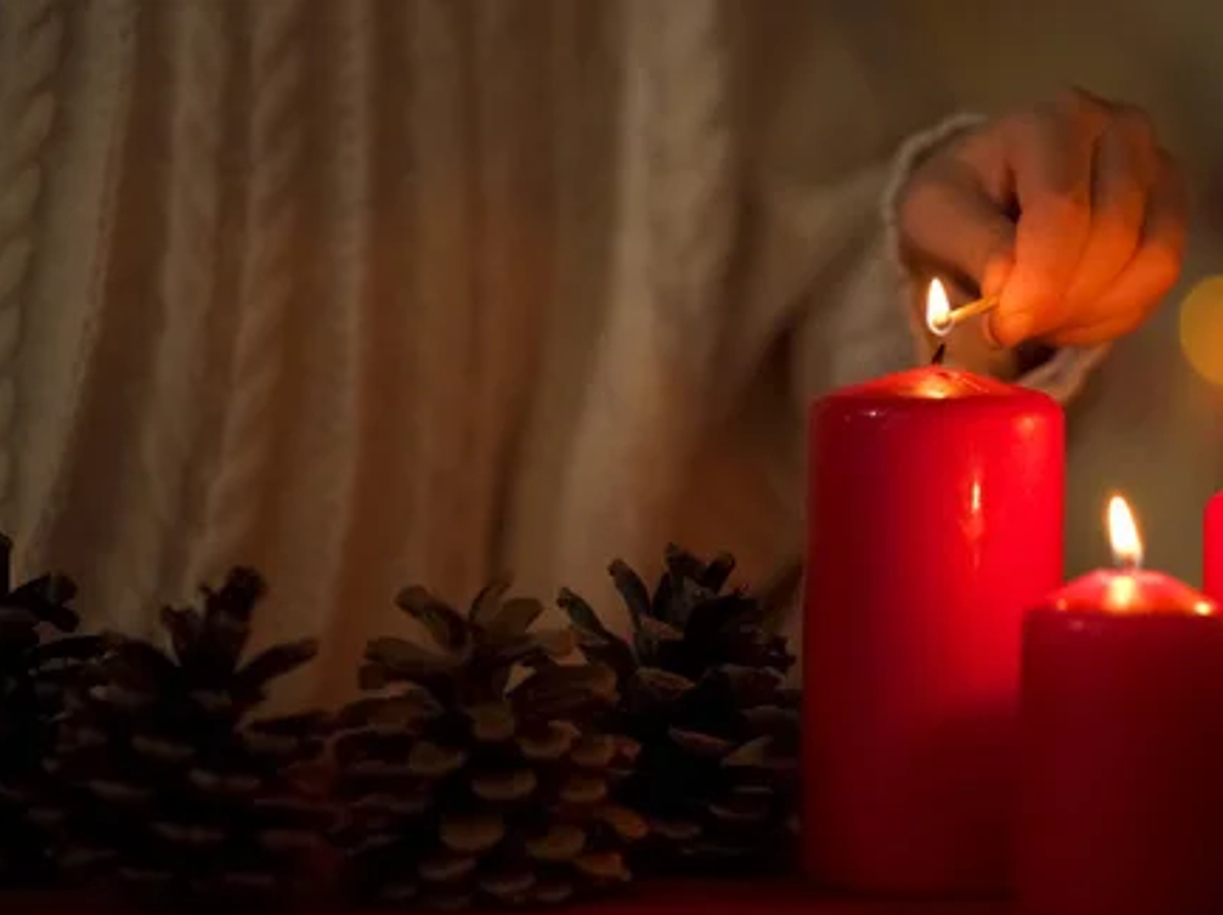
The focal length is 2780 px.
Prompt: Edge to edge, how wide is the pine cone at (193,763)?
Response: 7.0 centimetres

